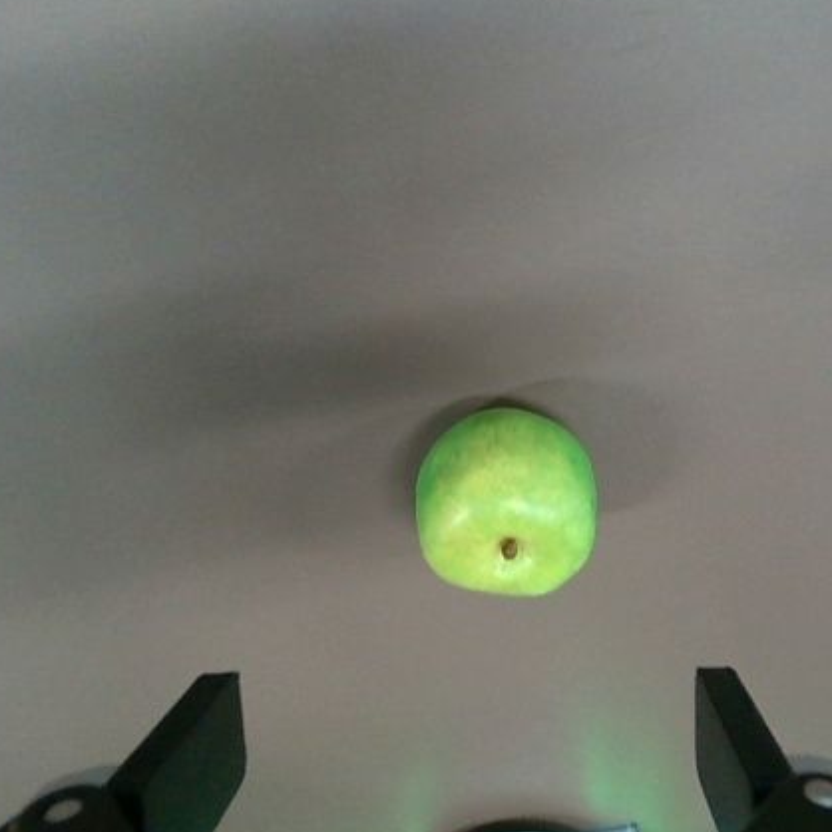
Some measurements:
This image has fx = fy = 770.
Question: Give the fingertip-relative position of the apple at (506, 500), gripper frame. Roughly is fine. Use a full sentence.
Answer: Your fingertips get to the apple at (506, 500) if you move the hand 0.01 m right, 0.00 m up and 0.15 m forward.

